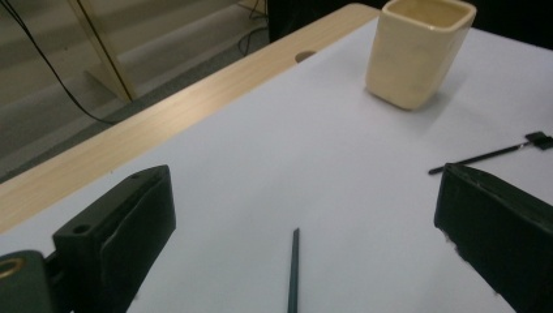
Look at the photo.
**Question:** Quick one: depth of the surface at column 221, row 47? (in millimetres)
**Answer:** 1786 mm

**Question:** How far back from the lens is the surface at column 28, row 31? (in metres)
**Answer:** 0.969 m

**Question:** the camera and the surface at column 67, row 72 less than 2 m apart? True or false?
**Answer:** True

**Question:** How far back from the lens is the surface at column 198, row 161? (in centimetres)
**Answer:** 32.0 cm

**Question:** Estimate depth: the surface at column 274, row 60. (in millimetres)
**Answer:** 486 mm

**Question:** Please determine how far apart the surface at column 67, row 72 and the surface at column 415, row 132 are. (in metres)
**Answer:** 1.338 m

